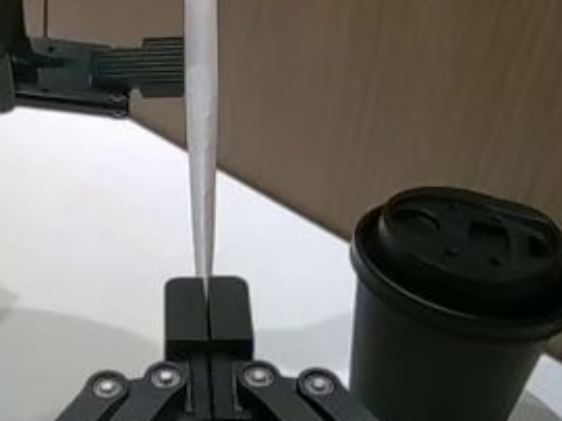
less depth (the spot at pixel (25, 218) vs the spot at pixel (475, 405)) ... the spot at pixel (475, 405)
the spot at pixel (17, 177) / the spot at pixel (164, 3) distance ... 0.169 m
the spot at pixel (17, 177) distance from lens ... 0.541 m
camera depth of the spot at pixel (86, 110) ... 0.262 m
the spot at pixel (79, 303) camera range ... 0.441 m
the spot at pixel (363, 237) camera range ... 0.353 m
